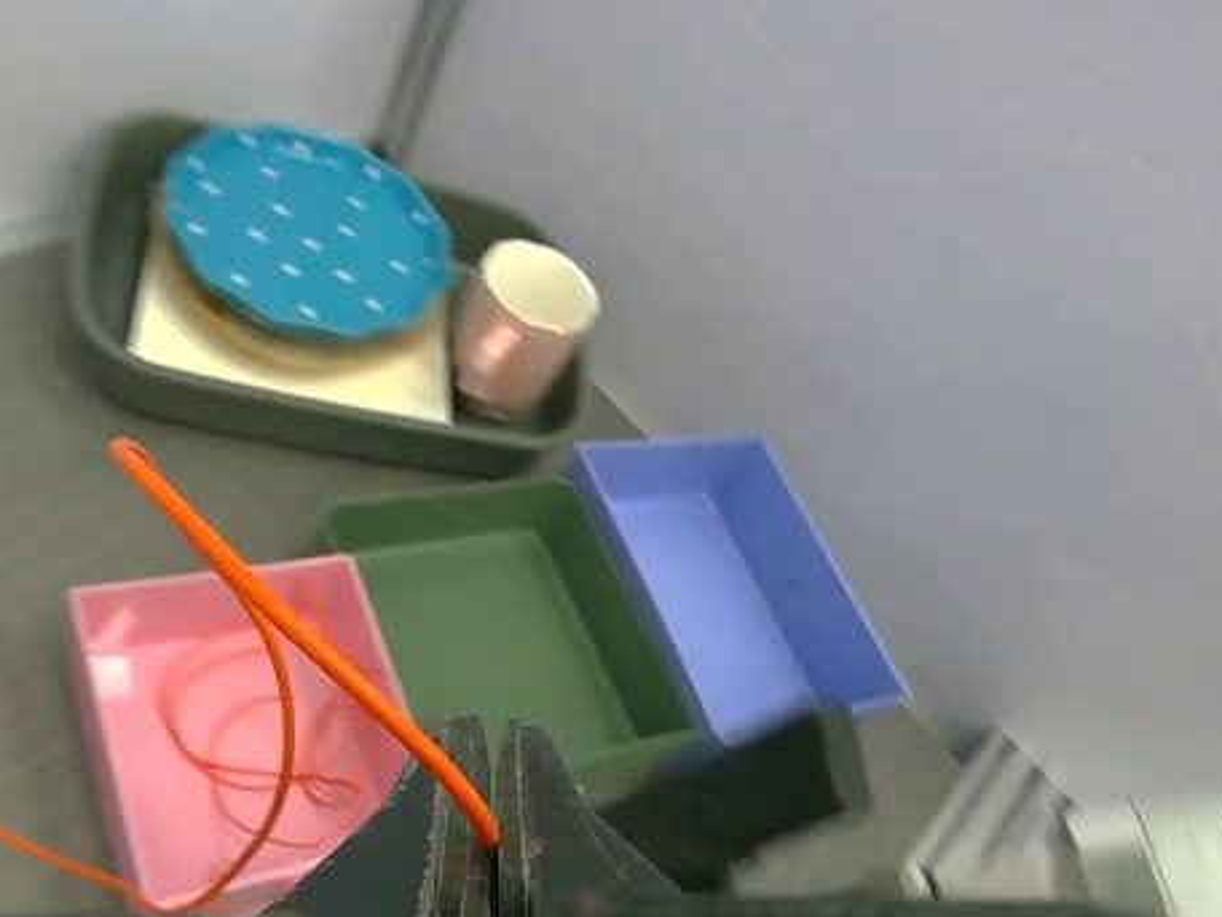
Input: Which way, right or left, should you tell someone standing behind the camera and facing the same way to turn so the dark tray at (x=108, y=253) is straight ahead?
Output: Left
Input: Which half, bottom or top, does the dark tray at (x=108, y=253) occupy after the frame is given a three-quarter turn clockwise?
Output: Bottom
